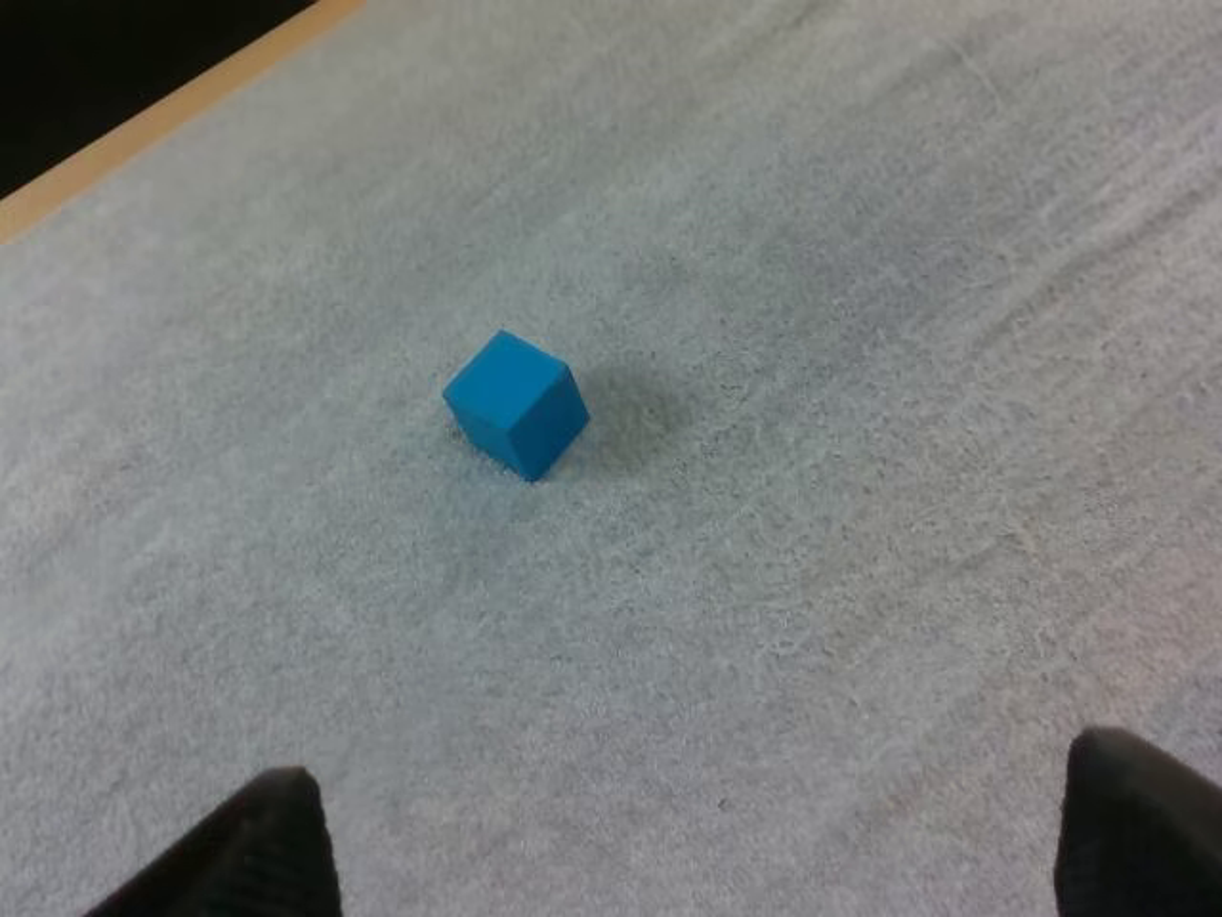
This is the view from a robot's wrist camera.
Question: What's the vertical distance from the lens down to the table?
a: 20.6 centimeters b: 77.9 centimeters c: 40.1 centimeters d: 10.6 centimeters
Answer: c

